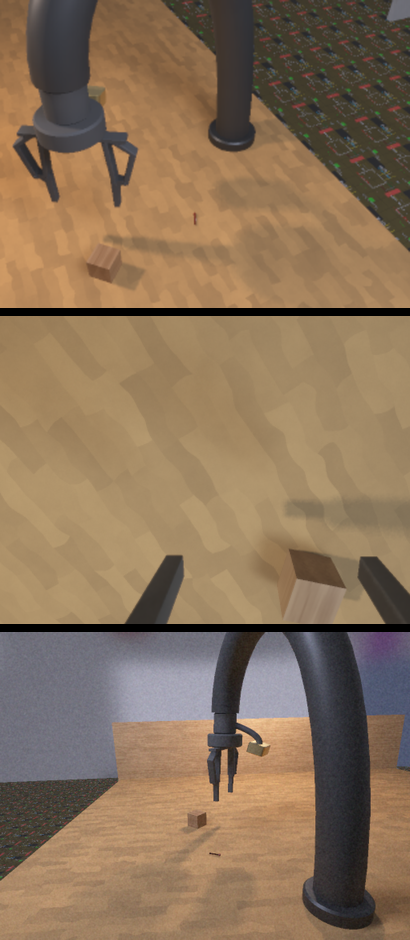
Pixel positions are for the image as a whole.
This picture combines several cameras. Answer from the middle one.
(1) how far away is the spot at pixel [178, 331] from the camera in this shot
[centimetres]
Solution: Its depth is about 16.7 centimetres.
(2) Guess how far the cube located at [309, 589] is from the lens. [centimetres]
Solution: The cube located at [309, 589] sits about 16.8 centimetres away.
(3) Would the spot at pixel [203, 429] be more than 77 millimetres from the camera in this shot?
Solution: Yes
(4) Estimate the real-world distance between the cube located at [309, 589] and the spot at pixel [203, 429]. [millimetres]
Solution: I get 127 millimetres.
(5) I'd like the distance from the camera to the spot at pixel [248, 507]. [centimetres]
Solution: That's 19.4 centimetres.
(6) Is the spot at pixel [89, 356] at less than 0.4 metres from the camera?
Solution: Yes
